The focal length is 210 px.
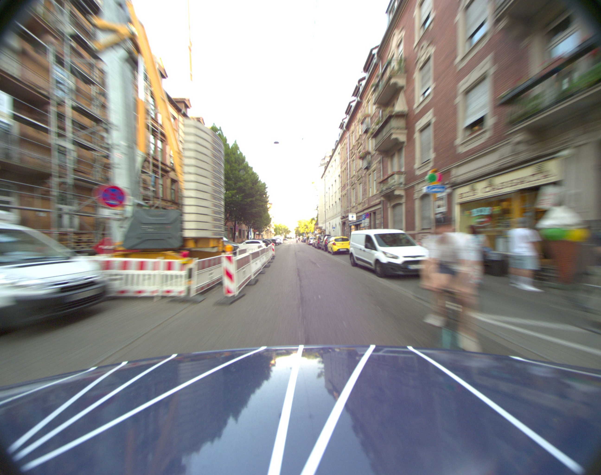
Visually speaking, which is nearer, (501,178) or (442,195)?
(501,178)

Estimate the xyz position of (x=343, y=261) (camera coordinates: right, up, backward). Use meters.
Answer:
(2.71, -1.39, -13.50)

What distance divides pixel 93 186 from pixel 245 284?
13428 millimetres

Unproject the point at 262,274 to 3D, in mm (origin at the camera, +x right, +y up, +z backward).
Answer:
(-1767, -1547, -9555)

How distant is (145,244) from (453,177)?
12.6m

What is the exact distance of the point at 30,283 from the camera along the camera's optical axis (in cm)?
345

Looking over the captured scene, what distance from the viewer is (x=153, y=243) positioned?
737 cm

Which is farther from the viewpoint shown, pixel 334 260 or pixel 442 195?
pixel 334 260

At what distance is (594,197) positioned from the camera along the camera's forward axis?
5000mm

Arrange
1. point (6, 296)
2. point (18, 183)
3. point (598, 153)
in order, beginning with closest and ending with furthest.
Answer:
point (6, 296)
point (598, 153)
point (18, 183)

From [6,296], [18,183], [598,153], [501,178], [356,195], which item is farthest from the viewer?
[356,195]

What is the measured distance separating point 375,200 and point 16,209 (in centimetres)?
2060

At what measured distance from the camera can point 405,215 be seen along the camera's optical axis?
1330 centimetres

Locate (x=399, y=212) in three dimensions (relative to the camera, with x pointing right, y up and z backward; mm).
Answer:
(6727, 1882, -14564)

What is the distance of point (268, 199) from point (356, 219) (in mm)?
16456

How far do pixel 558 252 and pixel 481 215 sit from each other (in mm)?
4285

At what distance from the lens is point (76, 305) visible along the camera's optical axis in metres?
3.84

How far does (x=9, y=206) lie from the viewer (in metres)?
10.1

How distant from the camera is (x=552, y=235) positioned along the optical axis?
5.07 m

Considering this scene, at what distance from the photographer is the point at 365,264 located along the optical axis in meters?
8.66

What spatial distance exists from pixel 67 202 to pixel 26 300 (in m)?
11.5

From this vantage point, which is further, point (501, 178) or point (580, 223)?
point (501, 178)

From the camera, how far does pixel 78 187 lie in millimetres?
12460
